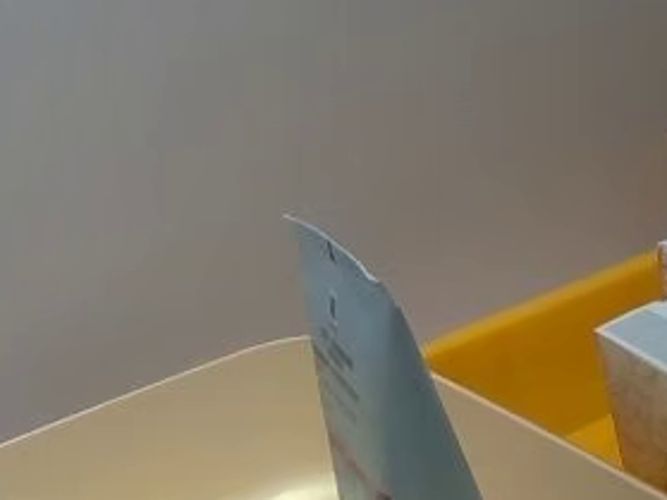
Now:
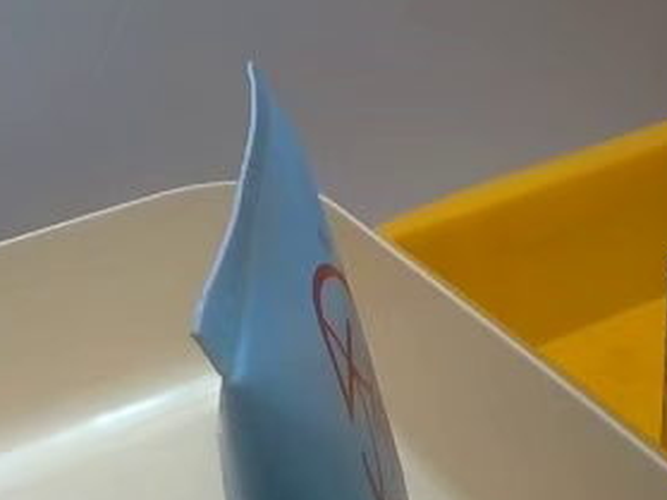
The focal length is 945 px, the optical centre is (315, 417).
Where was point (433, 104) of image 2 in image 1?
[449, 273]
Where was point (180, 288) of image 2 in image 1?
[259, 423]
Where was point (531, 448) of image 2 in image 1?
[521, 484]
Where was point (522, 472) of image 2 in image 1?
out of view
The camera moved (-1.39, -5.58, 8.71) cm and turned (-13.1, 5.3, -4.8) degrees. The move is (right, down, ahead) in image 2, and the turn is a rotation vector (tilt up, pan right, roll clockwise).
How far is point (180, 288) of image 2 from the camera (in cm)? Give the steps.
Same point in image 1: (259, 423)
Lens distortion: small
Without the rotation = (259, 423) rotated by (13.1, -5.3, 4.8) degrees = (177, 194)
Shift in y = 194 − 288 = -94 px
Pixels from centre = 194 − 417 = -223 px
Depth = (focal length × move down − pixels from centre × move ahead) / shift = (945 × (-5.58) − (-223) × 8.71) / (-94) = (-5273.1 − (-1942.33)) / (-94) = -3330.77 / (-94) = 35.4 cm
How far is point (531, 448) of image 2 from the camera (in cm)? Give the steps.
Same point in image 1: (521, 484)
Lens distortion: small
Without the rotation = (521, 484) rotated by (13.1, -5.3, 4.8) degrees = (435, 281)
Shift in y = 281 − 448 = -167 px
Pixels from centre = 281 − 417 = -136 px
Depth = (focal length × move down − pixels from centre × move ahead) / shift = (945 × (-5.58) − (-136) × 8.71) / (-167) = (-5273.1 − (-1184.56)) / (-167) = -4088.54 / (-167) = 24.5 cm
